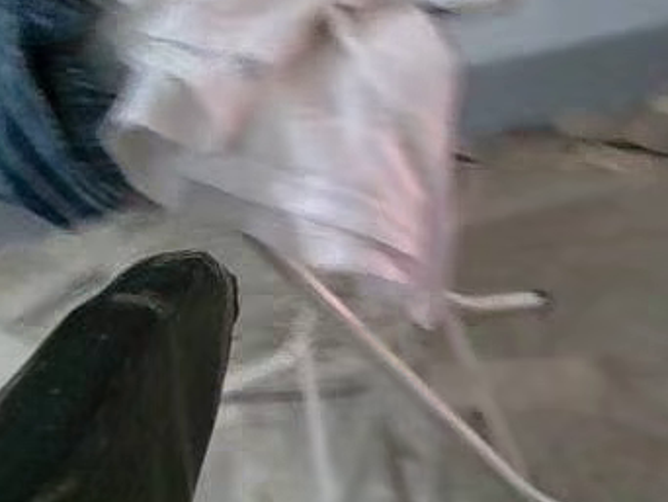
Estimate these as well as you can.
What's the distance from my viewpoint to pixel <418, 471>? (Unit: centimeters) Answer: approximately 107.9 cm
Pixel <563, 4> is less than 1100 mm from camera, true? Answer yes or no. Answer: yes
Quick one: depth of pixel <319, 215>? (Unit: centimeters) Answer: approximately 36.9 cm
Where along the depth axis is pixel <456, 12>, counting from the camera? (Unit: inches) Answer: approximately 18.1 in
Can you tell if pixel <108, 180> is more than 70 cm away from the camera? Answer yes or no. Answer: no
